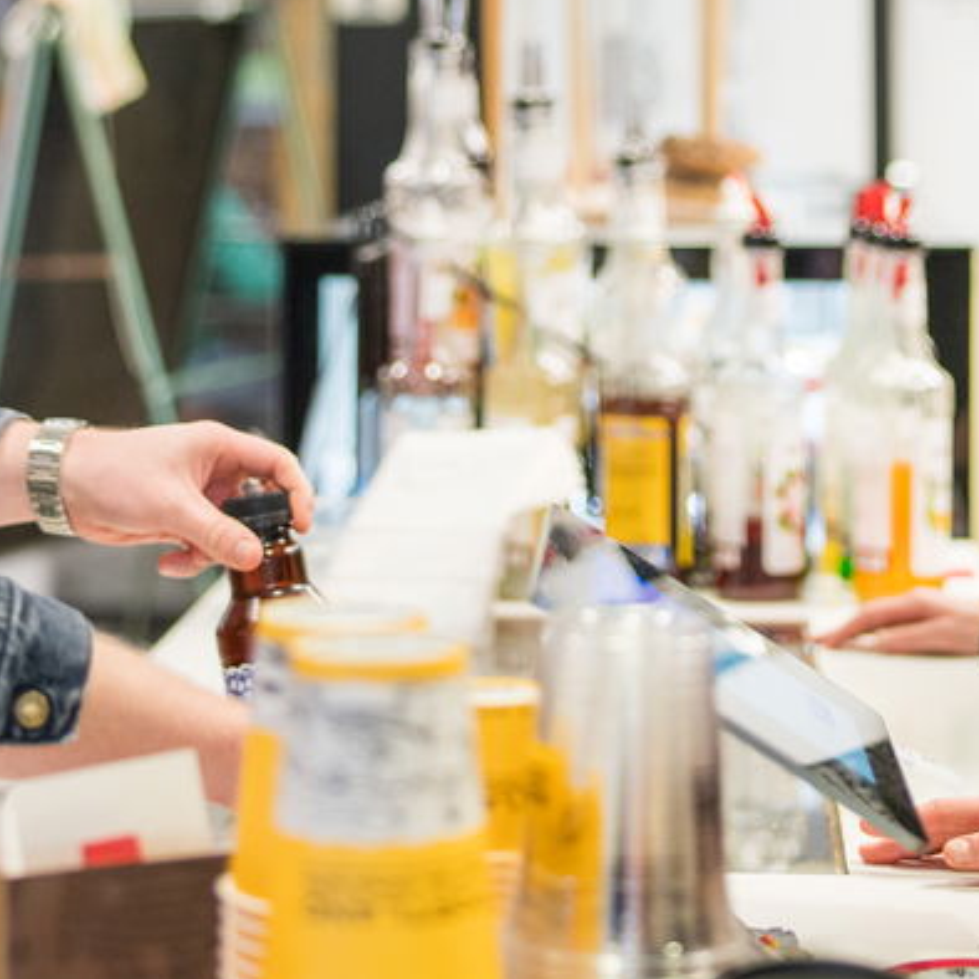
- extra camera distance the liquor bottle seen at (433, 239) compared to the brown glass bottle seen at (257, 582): 96cm.
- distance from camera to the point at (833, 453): 312cm.
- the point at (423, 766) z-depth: 165cm.
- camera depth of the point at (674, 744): 172cm.
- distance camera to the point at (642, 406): 299cm.
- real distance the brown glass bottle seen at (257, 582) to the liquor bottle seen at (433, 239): 98cm.
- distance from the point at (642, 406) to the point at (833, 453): 22cm.
